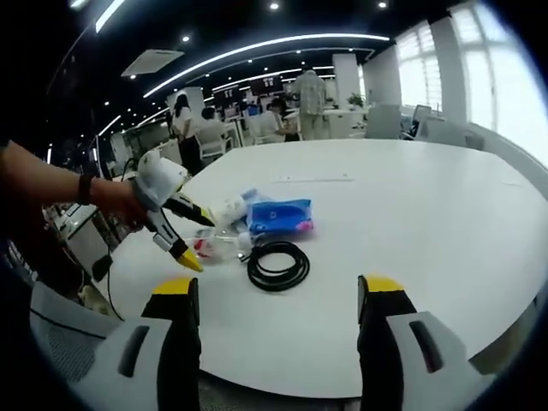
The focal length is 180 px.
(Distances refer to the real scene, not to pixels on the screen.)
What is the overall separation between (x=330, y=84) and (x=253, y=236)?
592.0 cm

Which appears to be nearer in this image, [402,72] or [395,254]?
[395,254]

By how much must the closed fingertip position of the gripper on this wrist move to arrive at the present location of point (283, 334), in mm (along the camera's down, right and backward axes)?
(125, -2, -72)

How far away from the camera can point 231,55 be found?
3.473m

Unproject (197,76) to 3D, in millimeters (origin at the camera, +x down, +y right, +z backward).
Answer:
(-3802, -2404, -4097)

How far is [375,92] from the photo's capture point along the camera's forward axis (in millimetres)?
4118

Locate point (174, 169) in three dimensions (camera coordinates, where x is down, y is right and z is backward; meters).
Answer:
(-0.047, -0.146, -0.226)

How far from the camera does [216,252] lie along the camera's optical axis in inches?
13.14

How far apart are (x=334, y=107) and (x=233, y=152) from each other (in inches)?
197.73

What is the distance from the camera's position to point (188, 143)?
280.5 cm

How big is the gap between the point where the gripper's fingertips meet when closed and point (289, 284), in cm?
15.9

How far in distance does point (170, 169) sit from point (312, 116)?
2831 millimetres

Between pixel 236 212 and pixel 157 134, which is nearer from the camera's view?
pixel 236 212

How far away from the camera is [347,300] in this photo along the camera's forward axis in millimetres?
227

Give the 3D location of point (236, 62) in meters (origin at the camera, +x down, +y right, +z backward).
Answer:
(-3.937, -1.129, -3.854)

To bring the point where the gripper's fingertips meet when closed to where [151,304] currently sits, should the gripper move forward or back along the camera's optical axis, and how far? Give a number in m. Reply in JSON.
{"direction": "back", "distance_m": 0.060}

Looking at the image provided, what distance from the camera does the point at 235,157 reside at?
1.029 m

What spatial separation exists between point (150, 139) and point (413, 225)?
6.515m

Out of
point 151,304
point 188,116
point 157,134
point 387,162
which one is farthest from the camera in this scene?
point 157,134

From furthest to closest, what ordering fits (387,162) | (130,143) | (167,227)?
(130,143), (387,162), (167,227)

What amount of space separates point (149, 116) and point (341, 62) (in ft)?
20.799

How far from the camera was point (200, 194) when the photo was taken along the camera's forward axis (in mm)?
640

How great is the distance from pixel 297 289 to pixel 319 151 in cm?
75.6

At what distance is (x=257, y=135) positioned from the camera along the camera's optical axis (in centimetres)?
267.8

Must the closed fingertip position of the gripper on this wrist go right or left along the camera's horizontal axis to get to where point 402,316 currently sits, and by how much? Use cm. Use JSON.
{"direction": "right", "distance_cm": 4.4}

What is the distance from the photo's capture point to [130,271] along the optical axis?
324mm

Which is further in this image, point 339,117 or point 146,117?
point 146,117
